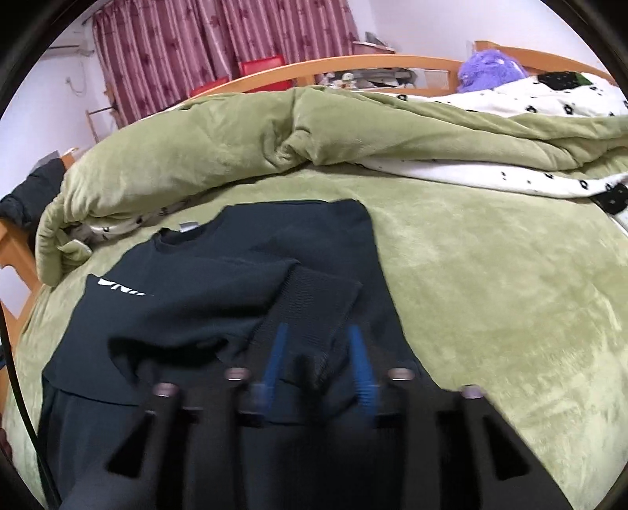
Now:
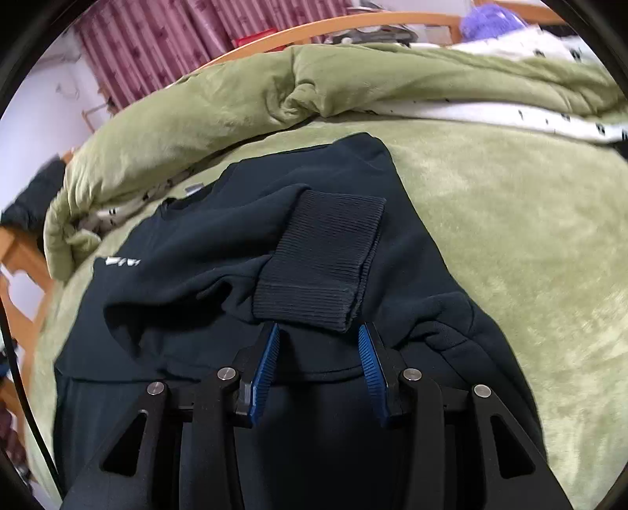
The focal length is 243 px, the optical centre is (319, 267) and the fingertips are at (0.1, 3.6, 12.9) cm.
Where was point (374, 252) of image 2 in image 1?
[346, 324]
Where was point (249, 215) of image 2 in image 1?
[246, 283]
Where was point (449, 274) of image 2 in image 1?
[407, 343]
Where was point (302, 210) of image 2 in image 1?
[290, 285]
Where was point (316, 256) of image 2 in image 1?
[300, 325]
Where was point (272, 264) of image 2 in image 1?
[263, 329]
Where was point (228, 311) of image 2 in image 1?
[224, 361]
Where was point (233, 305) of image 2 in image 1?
[228, 357]
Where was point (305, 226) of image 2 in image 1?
[292, 300]
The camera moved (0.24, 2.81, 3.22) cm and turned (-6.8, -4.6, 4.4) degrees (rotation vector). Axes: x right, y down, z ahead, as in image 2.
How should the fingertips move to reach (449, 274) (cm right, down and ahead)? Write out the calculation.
Match in image 1: (407, 343)
Lens distortion: too large to triangulate
Depth ≈ 13.5 cm
Right of the camera ≈ 8.1 cm
Down from the camera ≈ 0.4 cm
From the fingertips = (right, down, depth) − fingertips = (8.1, 0.4, 13.5) − (0.1, 3.6, 12.9) = (8.0, -3.2, 0.6) cm
Between the fingers? no
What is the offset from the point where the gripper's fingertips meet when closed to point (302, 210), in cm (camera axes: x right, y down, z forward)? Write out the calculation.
Match in image 1: (290, 285)
Lens distortion: small
With the camera's turn undone = (290, 285) rotated by (6.8, 4.6, -4.4) degrees = (310, 258)
Shift in y = 258 − 210 = 48 px
Pixels from centre = 258 − 267 = -9 px
Depth = (focal length × move down − pixels from centre × move ahead) / shift = (243 × 2.81 − (-9) × 3.22) / 48 = (682.83 − (-28.98)) / 48 = 711.81 / 48 = 14.8 cm
Right of the camera = (x − centre x) × depth / focal length = (302 − 319) × 14.8 / 243 = -1.0 cm
Down from the camera = (y − centre y) × depth / focal length = (210 − 267) × 14.8 / 243 = -3.5 cm
From the fingertips = (right, down, depth) − fingertips = (-1.0, -3.5, 14.8) − (0.1, 3.6, 12.9) = (-1.1, -7.1, 1.9) cm
Between the fingers? no
